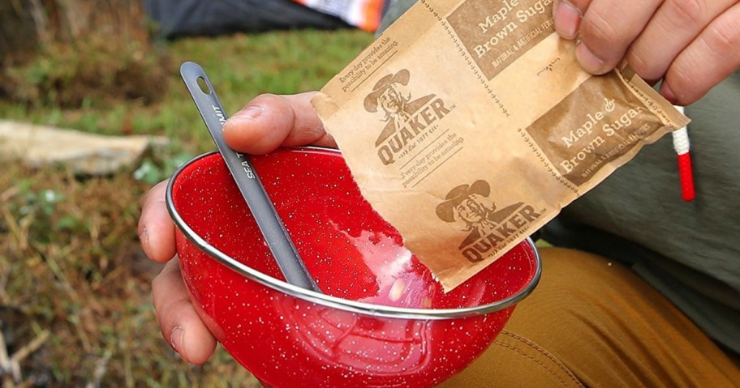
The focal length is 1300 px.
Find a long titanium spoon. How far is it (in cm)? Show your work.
Location: (247, 180)
Edges: (185, 63), (311, 290)
Size in pixels = √((311 - 185)² + (290 - 63)²) = 260 px
Physical size ≈ 11.4 cm
Depth = focal length × physical size / size in pixels = 1300 × 11.4 / 260 = 57.0 cm
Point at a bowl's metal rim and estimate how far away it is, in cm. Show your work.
Location: (341, 301)
Edges: (175, 223), (513, 304)
Size in pixels = √((513 - 175)² + (304 - 223)²) = 348 px
Physical size ≈ 12.7 cm
Depth = focal length × physical size / size in pixels = 1300 × 12.7 / 348 = 47.4 cm
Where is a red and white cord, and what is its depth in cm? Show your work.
Location: (684, 161)
Edges: (677, 106), (688, 201)
Size in pixels = √((688 - 677)² + (201 - 106)²) = 96 px
Physical size ≈ 4.4 cm
Depth = focal length × physical size / size in pixels = 1300 × 4.4 / 96 = 59.6 cm
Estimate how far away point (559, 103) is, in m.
0.49
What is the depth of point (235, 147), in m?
0.57
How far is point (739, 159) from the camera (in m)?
0.61
